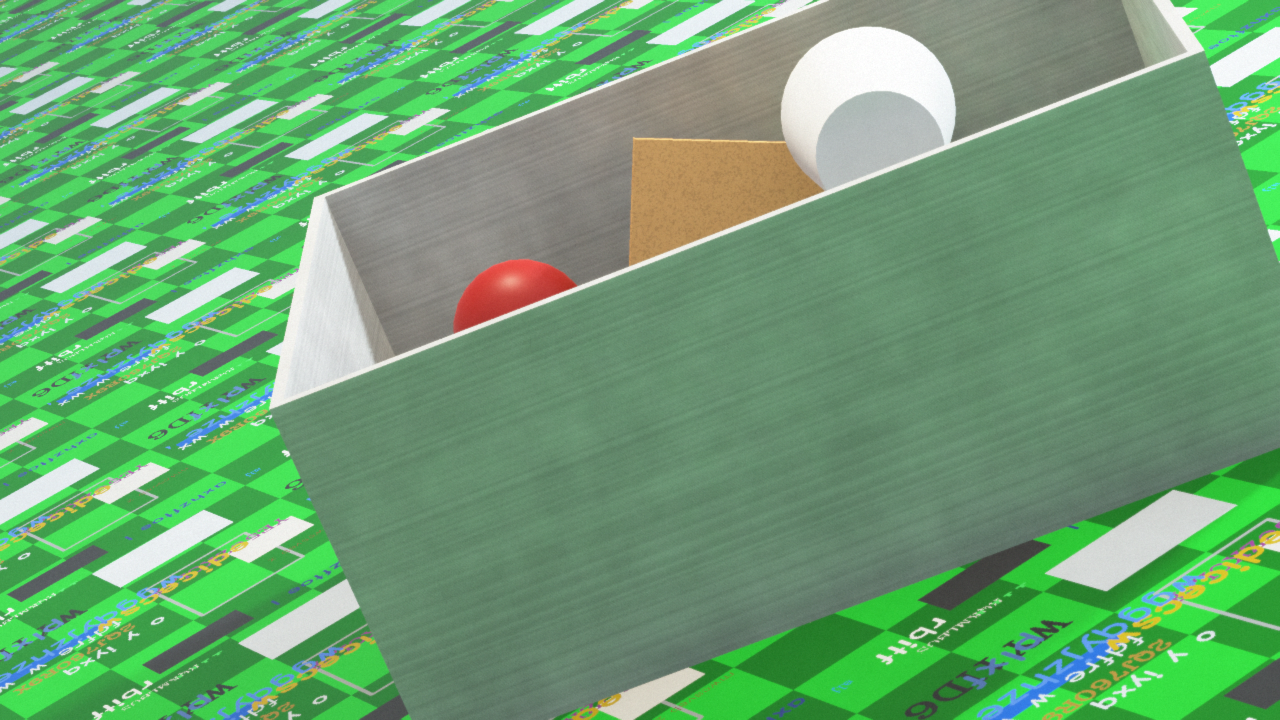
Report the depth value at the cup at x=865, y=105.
Approx. 1.49 metres.

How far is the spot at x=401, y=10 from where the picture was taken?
Approx. 2.89 metres.

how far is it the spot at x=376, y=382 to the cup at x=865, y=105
Approx. 0.23 metres.

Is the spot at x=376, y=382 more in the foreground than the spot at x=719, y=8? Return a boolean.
True

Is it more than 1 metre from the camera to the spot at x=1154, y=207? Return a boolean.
True

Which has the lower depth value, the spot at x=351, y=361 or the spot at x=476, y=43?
The spot at x=351, y=361.

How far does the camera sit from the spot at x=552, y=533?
Approx. 1.48 metres.

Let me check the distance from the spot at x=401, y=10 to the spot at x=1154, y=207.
Approx. 1.51 metres.

